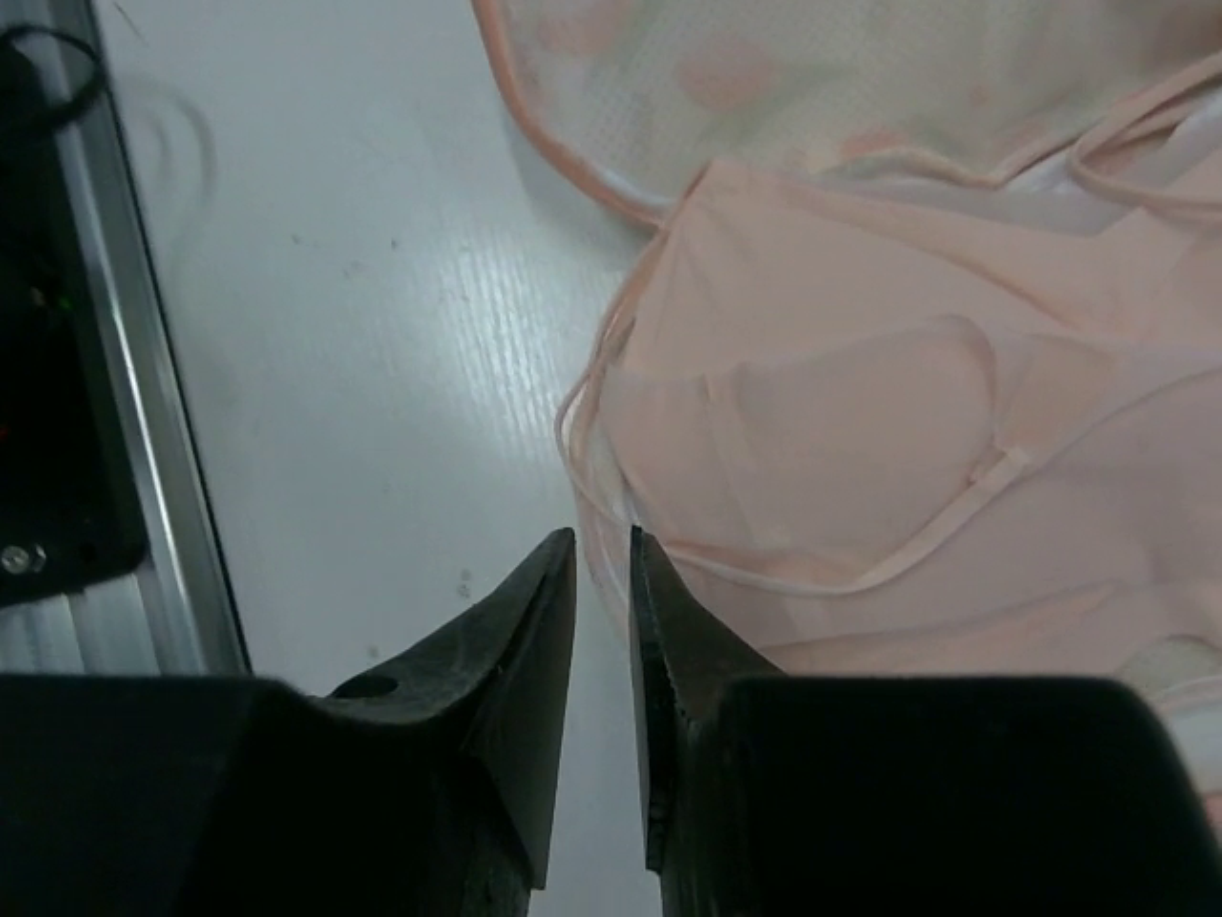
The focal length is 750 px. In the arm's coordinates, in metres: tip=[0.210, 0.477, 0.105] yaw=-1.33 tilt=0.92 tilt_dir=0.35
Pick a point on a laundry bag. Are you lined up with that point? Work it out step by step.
Laundry bag: pixel (821, 77)
Spot straight below the gripper: (654, 524)
Gap right in the image ≈ 0.052 m
Gap up in the image ≈ 0.136 m
Image right, in the arm's axes = (cos(yaw), sin(yaw)) = (cos(-1.33), sin(-1.33)) = (0.238, -0.971)
Image up, in the arm's axes = (-sin(yaw), cos(yaw)) = (0.971, 0.238)
Move = gap right × image right + gap up × image up = 0.052 × (0.238, -0.971) + 0.136 × (0.971, 0.238) = (0.144, -0.018) m
New position = tip + move = (0.210, 0.477) + (0.144, -0.018) = (0.354, 0.459) m
Distance to move = √(0.144² + (-0.018)²) = 0.145 m
Lined up (within 0.02 m)? 0.145 ≥ 0.02, so no
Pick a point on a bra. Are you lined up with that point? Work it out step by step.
Bra: pixel (860, 421)
Spot straight below the gripper: (654, 524)
Gap right in the image ≈ 0.056 m
Gap up in the image ≈ 0.028 m
Image right, in the arm's axes = (cos(yaw), sin(yaw)) = (cos(-1.33), sin(-1.33)) = (0.238, -0.971)
Image up, in the arm's axes = (-sin(yaw), cos(yaw)) = (0.971, 0.238)
Move = gap right × image right + gap up × image up = 0.056 × (0.238, -0.971) + 0.028 × (0.971, 0.238) = (0.041, -0.048) m
New position = tip + move = (0.210, 0.477) + (0.041, -0.048) = (0.251, 0.429) m
Distance to move = √(0.041² + (-0.048)²) = 0.063 m
Lined up (within 0.02 m)? 0.063 ≥ 0.02, so no
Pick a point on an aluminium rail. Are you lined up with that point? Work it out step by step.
Aluminium rail: pixel (134, 421)
Spot straight below the gripper: (654, 524)
Gap right in the image ≈ -0.184 m
Gap up in the image ≈ 0.035 m
Image right, in the arm's axes = (cos(yaw), sin(yaw)) = (cos(-1.33), sin(-1.33)) = (0.238, -0.971)
Image up, in the arm's axes = (-sin(yaw), cos(yaw)) = (0.971, 0.238)
Move = gap right × image right + gap up × image up = -0.184 × (0.238, -0.971) + 0.035 × (0.971, 0.238) = (-0.010, 0.187) m
New position = tip + move = (0.210, 0.477) + (-0.010, 0.187) = (0.200, 0.664) m
Distance to move = √((-0.010)² + 0.187²) = 0.187 m
Lined up (within 0.02 m)? 0.187 ≥ 0.02, so no
